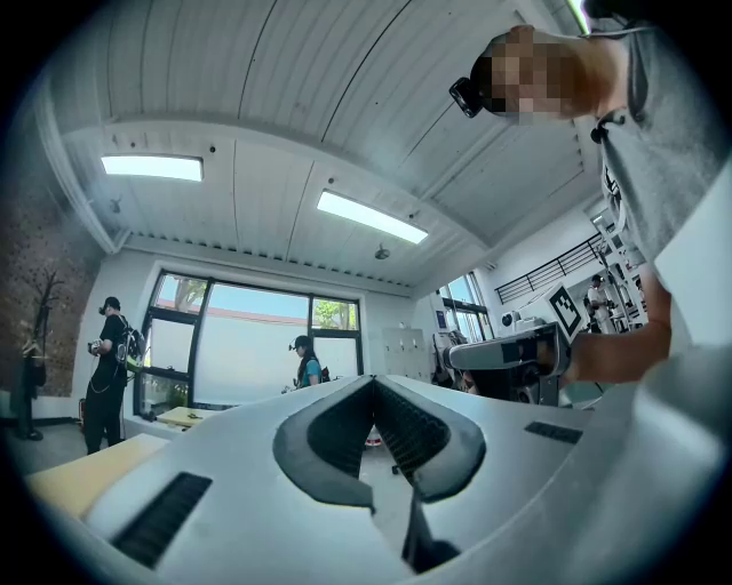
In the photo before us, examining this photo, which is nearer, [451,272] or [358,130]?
[358,130]

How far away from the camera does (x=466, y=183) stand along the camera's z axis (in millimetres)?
1536

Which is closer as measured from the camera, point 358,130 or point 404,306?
point 358,130

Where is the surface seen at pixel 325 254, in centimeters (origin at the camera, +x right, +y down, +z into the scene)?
(-64.7, -54.8, 250.0)

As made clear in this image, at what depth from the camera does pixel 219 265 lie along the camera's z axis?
2.053 m

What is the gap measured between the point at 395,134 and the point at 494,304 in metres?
7.586

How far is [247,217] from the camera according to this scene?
1690mm

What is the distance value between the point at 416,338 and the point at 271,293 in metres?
2.559

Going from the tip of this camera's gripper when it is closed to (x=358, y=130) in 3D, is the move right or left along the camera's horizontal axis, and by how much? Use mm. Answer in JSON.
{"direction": "left", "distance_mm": 91}

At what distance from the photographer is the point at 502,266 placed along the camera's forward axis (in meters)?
6.671

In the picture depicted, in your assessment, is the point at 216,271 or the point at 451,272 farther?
the point at 451,272

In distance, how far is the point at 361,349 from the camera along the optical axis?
118.06 inches

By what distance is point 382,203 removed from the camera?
69.89 inches

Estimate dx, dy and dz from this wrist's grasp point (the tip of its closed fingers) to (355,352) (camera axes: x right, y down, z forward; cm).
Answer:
(-25.2, 104.2, 285.0)

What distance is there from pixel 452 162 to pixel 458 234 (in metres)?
1.145

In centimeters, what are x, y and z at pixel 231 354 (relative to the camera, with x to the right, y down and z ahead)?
(-197.3, 92.2, 202.2)

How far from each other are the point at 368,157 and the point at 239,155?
1.154 meters

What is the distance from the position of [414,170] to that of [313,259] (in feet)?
6.112

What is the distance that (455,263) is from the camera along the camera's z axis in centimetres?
276.6

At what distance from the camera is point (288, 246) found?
2244mm

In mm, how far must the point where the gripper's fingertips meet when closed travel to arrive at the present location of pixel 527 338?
162

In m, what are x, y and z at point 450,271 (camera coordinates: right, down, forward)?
(1.431, -0.346, 2.880)

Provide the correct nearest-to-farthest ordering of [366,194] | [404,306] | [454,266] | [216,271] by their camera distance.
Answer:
[366,194] < [216,271] < [454,266] < [404,306]

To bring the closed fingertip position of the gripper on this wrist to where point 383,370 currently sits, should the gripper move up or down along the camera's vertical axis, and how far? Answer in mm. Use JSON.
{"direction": "down", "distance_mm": 1093}

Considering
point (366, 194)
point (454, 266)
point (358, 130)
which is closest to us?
point (358, 130)

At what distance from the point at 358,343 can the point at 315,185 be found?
99.47 inches

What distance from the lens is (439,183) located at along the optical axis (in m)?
1.490
